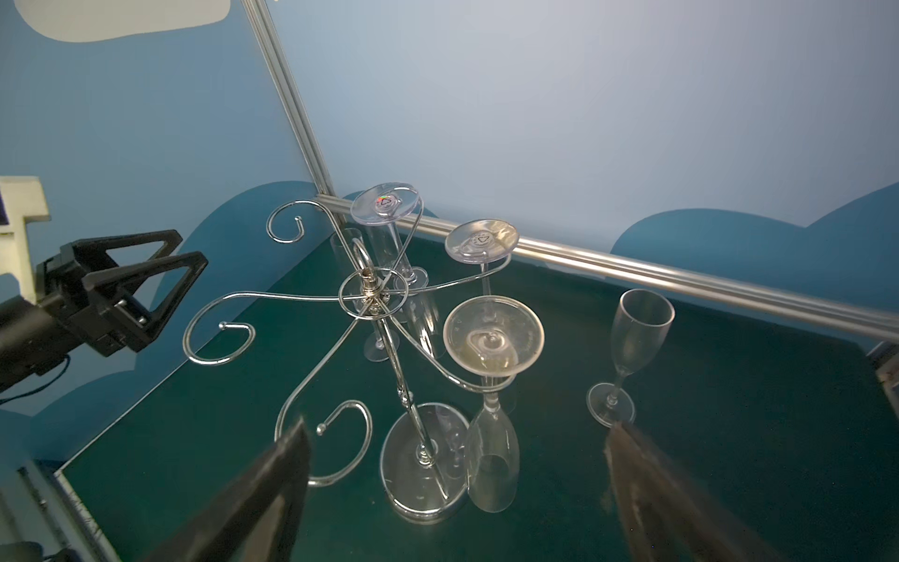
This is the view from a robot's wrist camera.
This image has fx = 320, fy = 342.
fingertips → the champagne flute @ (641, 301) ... 14.3 in.
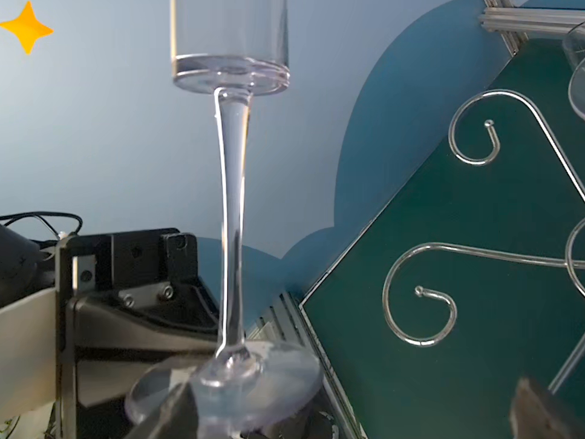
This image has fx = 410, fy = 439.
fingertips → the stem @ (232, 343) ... 2.8 in.
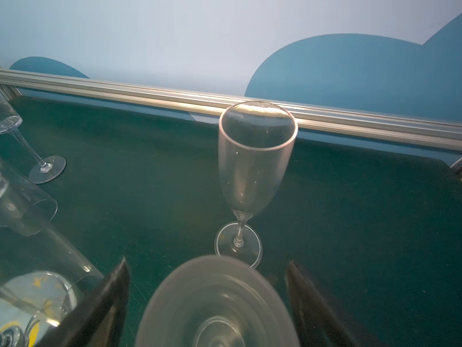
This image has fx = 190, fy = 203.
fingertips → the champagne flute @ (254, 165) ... 2.8 in.
